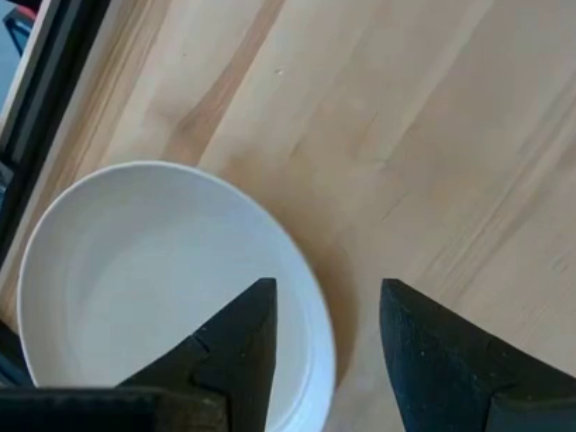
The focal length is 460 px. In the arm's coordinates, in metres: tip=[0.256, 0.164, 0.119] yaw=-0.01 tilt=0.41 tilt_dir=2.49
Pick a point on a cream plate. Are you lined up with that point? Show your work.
Cream plate: at (154, 242)
Spot straight below the gripper: (398, 232)
Gap right in the image ≈ -0.145 m
Gap up in the image ≈ -0.011 m
Image right, in the arm's axes = (cos(yaw), sin(yaw)) = (cos(-0.01), sin(-0.01)) = (1.000, -0.010)
Image up, in the arm's axes = (-sin(yaw), cos(yaw)) = (0.010, 1.000)
Move = gap right × image right + gap up × image up = -0.145 × (1.000, -0.010) + (-0.011) × (0.010, 1.000) = (-0.145, -0.010) m
Target = tip + move = (0.256, 0.164) + (-0.145, -0.010) = (0.111, 0.154) m
Distance to move = √((-0.145)² + (-0.010)²) = 0.145 m
Lined up (within 0.02 m)? 0.145 ≥ 0.02, so no
